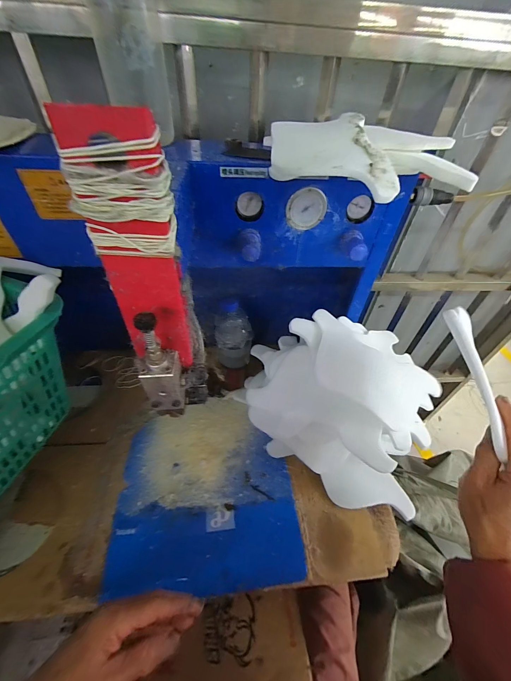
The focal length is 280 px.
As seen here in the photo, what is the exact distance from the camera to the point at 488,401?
30.4 cm

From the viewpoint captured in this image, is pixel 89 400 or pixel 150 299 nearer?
pixel 150 299

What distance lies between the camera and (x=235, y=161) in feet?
1.187

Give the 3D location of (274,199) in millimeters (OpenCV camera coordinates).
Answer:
(26, -196, 391)

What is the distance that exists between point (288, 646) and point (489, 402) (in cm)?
46.7

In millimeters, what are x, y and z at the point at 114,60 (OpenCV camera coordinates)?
(-160, -317, 318)

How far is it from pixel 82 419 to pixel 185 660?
433 mm

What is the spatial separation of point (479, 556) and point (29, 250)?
0.673m

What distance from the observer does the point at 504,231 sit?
0.635 meters

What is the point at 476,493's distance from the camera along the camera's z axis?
0.292 metres

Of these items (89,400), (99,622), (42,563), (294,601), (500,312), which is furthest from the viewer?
(500,312)

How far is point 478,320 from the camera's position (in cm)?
85.0

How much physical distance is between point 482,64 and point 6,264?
0.740 m

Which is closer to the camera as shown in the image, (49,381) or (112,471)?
(49,381)

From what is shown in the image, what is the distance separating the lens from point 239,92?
19.73 inches

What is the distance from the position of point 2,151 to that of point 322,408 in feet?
1.817

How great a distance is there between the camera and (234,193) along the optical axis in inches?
15.12

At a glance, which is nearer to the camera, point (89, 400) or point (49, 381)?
point (49, 381)

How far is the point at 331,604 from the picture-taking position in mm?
463

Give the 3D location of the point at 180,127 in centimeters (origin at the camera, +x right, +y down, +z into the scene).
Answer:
(-11.5, -32.8, 43.3)

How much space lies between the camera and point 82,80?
1.591 feet

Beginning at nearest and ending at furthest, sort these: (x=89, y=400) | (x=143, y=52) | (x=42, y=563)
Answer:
(x=143, y=52) < (x=42, y=563) < (x=89, y=400)

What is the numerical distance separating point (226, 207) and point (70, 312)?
0.377 meters
